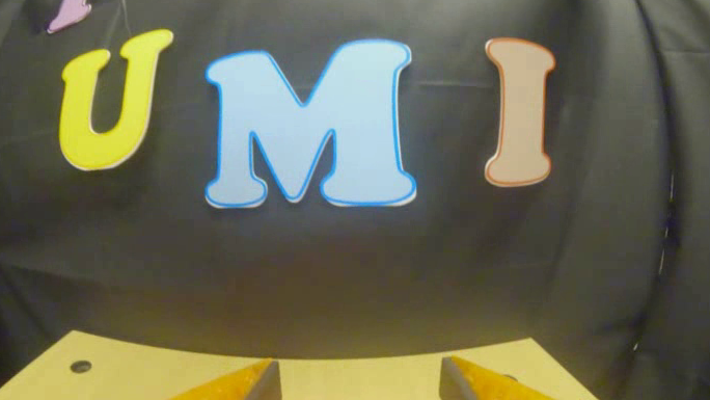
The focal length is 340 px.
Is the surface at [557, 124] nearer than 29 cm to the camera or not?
no
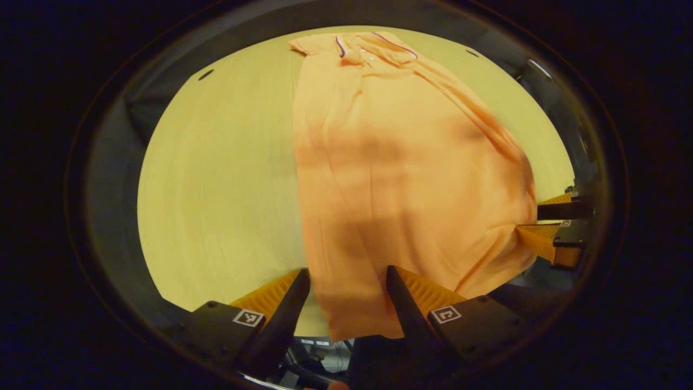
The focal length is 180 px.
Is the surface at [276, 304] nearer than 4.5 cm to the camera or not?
no
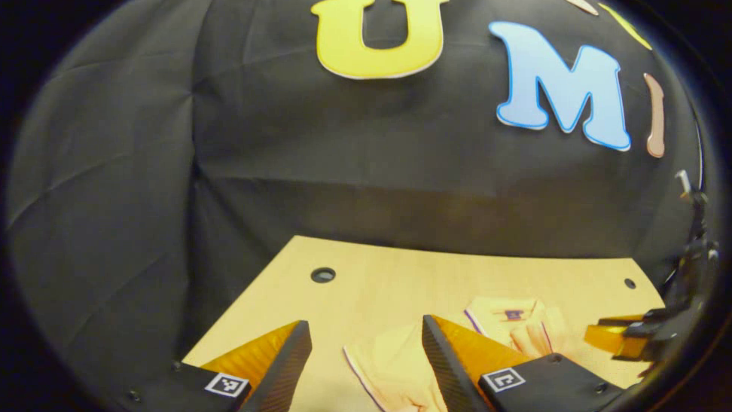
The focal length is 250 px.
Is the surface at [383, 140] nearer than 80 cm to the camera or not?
yes
